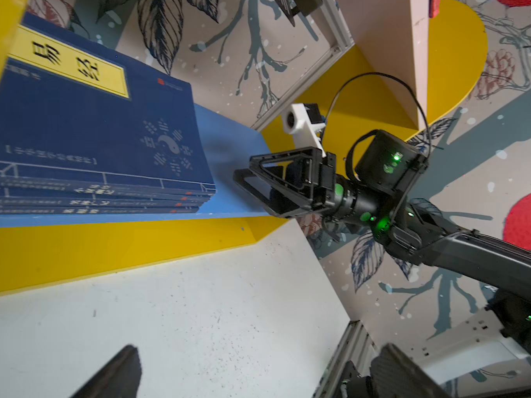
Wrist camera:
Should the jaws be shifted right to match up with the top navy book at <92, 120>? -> No.
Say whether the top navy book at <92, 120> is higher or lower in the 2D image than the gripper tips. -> Higher.
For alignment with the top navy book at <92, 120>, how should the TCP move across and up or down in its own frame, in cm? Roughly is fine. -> 12 cm to the left, 5 cm up.
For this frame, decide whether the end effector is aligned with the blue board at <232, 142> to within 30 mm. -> No.
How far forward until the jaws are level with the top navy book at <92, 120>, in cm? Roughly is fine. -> About 15 cm.
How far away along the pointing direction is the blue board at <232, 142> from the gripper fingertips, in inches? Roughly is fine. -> About 16 in.
